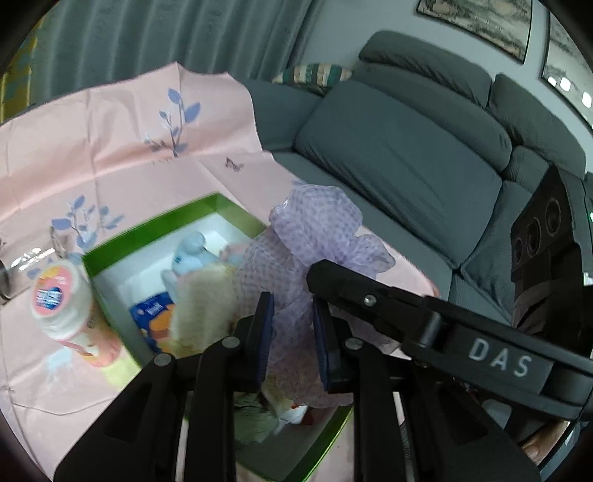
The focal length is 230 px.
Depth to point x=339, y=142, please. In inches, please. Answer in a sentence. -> The camera is separated from point x=339, y=142 by 24.8 inches.
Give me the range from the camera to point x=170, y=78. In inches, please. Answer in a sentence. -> The distance between the camera and point x=170, y=78 comes out to 14.9 inches.
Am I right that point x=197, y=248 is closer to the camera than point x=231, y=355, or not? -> no
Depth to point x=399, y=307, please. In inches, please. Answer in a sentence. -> In camera coordinates, point x=399, y=307 has a depth of 2.6 inches.
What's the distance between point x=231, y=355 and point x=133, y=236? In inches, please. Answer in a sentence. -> Going straight from point x=231, y=355 to point x=133, y=236 covers 8.2 inches.
